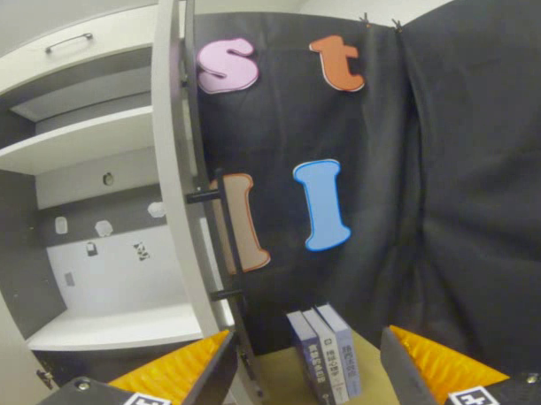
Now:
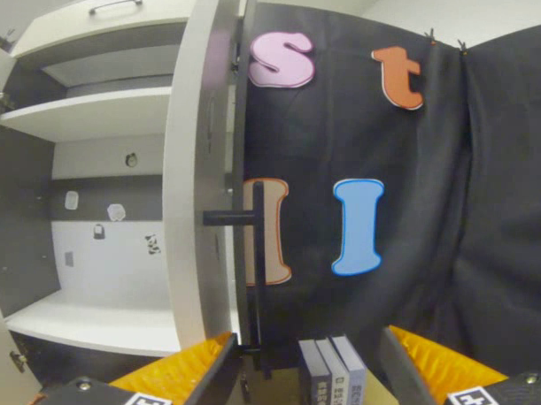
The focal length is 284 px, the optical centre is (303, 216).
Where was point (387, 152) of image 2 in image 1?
[337, 133]
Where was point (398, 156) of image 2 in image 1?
[349, 135]
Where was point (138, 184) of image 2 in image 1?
[118, 199]
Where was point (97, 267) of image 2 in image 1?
[96, 281]
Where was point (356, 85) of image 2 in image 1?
[299, 77]
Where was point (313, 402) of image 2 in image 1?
[310, 367]
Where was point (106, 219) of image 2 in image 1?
[96, 236]
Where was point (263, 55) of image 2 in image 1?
[209, 64]
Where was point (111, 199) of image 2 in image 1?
[96, 217]
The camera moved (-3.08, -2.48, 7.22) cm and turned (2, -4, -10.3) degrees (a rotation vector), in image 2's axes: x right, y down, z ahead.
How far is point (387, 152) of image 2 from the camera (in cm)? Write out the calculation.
Match in image 1: (337, 133)
Lens distortion: too large to triangulate
Depth ≈ 80.7 cm
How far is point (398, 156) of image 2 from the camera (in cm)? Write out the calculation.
Match in image 1: (349, 135)
Lens distortion: too large to triangulate
Depth ≈ 81.5 cm
